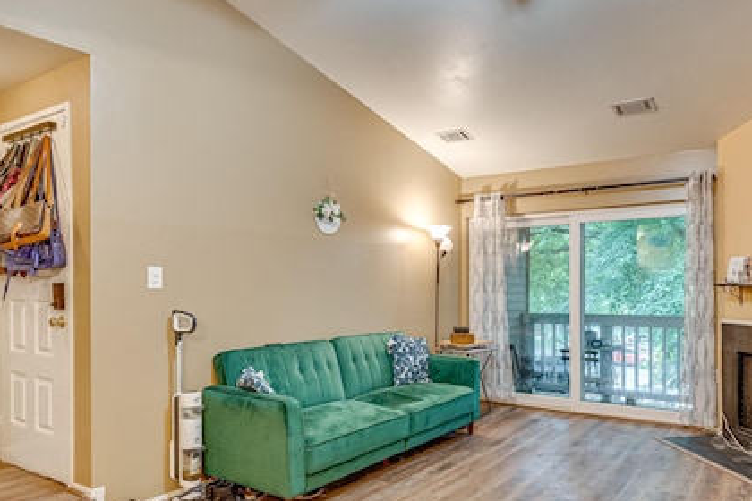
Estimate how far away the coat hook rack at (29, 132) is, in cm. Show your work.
Edges: (1, 139), (56, 124)
Real span ~ 33.9 cm
Span in pixels = sqrt((56 - 1)**2 + (139 - 124)**2) = 57 px
Focal length ~ 530 px
Distance from the camera = focal length * real span / span in pixels = 530 * 33.9 / 57 = 315.2 cm
